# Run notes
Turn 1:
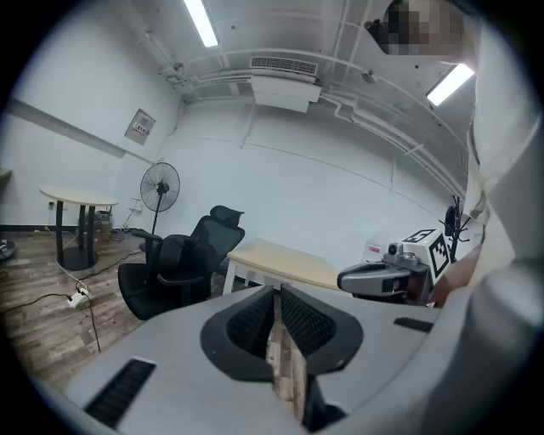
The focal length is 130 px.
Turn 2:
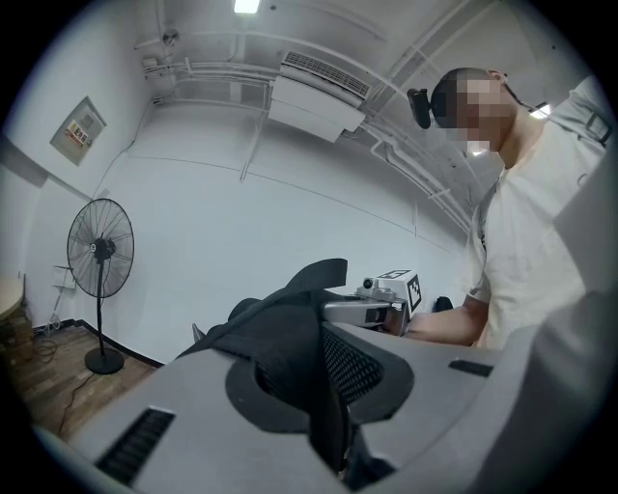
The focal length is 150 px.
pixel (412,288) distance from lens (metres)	0.2
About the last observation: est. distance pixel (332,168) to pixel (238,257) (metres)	1.5
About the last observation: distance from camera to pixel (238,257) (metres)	1.2
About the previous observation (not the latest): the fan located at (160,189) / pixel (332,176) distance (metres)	2.7
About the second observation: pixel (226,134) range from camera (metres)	1.3
